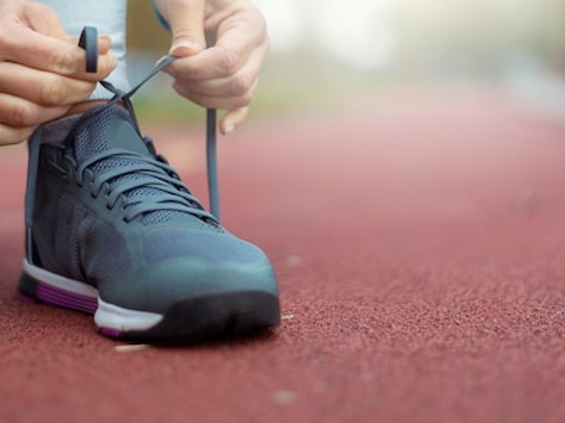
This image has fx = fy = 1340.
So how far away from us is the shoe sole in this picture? Approximately 818 mm
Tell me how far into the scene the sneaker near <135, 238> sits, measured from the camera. Approximately 858 mm
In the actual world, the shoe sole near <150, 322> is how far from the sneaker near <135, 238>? Approximately 64 mm
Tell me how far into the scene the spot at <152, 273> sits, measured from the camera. Approximately 827 mm
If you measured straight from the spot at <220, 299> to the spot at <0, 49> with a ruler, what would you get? Approximately 204 mm
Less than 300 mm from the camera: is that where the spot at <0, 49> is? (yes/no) No
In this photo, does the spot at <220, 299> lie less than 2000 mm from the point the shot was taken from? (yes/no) Yes
